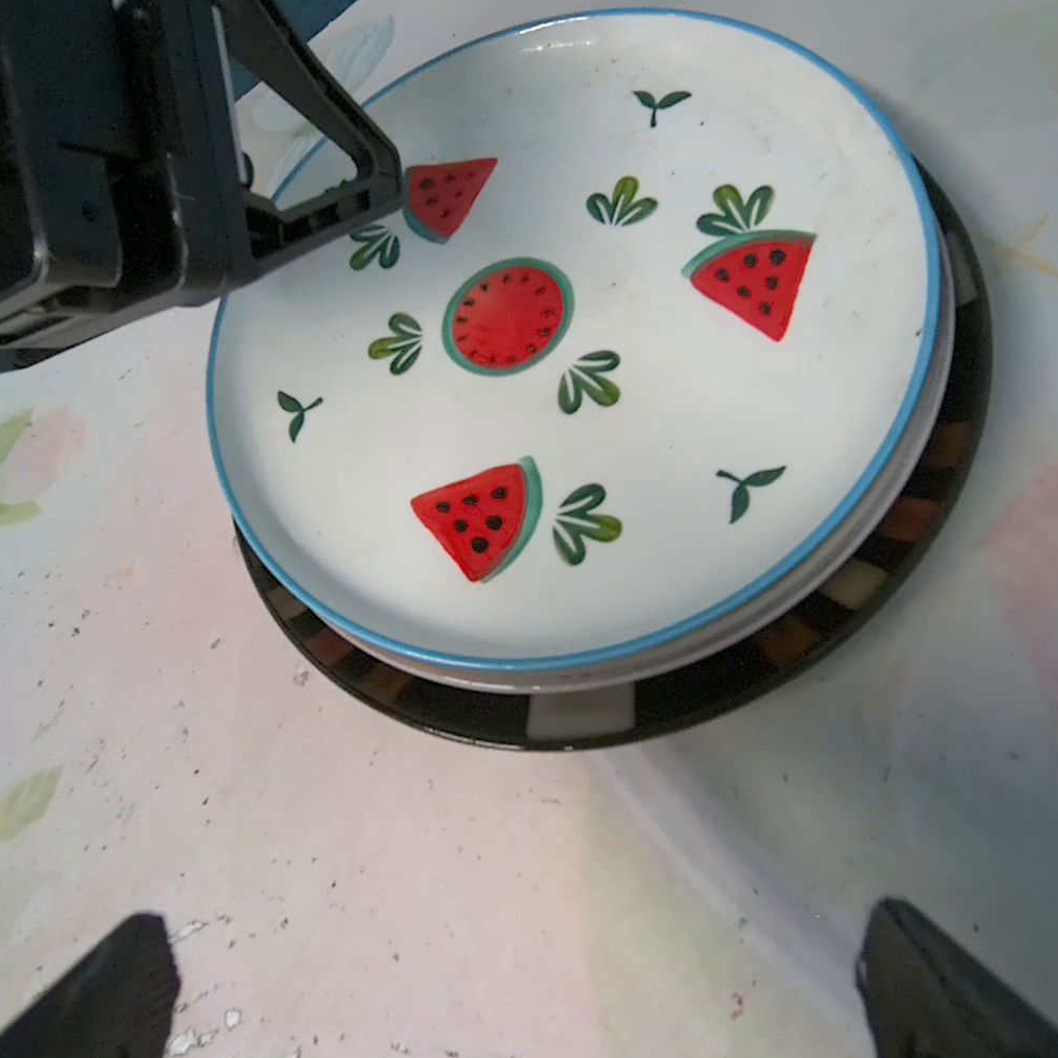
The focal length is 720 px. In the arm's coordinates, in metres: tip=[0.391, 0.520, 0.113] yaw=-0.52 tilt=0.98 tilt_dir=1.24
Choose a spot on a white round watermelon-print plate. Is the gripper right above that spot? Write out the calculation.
White round watermelon-print plate: pixel (563, 402)
Where the gripper would land: (605, 945)
Offset right in the picture ≈ 0.003 m
Offset up in the picture ≈ 0.127 m
Picture right, in the arm's axes = (cos(yaw), sin(yaw)) = (cos(-0.52), sin(-0.52)) = (0.868, -0.497)
Picture up, in the arm's axes = (-sin(yaw), cos(yaw)) = (0.497, 0.868)
Move = offset right * picture right + offset up * picture up = 0.003 * (0.868, -0.497) + 0.127 * (0.497, 0.868) = (0.066, 0.109) m
New position = tip + move = (0.391, 0.520) + (0.066, 0.109) = (0.457, 0.629) m
Length of the move = sqrt(0.066^2 + 0.109^2) = 0.127 m
Lined up (within 0.02 m)? 0.127 >= 0.02, so no
